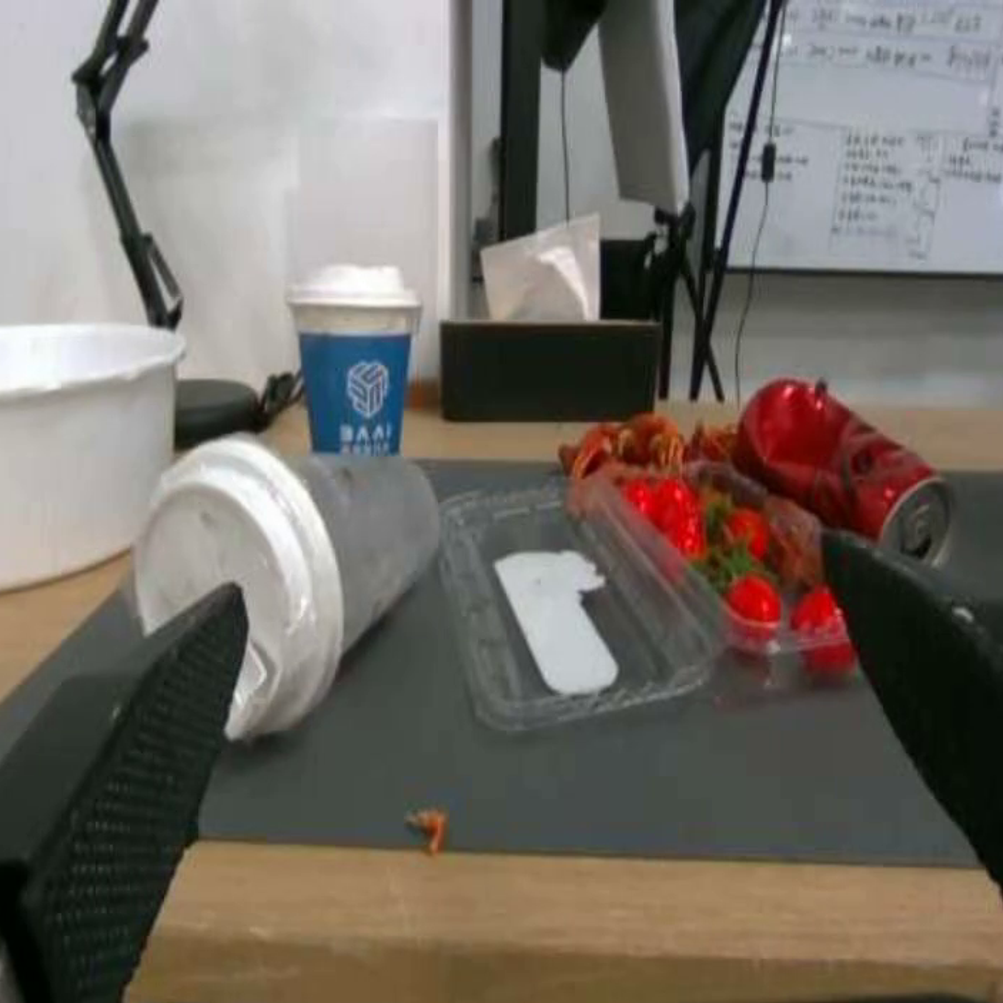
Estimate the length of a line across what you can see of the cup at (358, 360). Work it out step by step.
Physical size ≈ 6.9 cm
Endpoints: (301, 360), (408, 360)
Size in the image = 408 - 301 = 107 px
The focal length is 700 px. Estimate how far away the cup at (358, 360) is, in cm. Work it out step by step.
Depth = focal length * physical size / size in the image = 700 * 6.9 / 107 = 45.1 cm
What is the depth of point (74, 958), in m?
0.07
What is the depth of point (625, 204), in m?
2.41
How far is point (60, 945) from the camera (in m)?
0.07
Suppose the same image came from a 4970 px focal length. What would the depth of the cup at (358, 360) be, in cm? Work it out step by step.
Depth = focal length * physical size / size in the image = 4970 * 6.9 / 107 = 320.5 cm
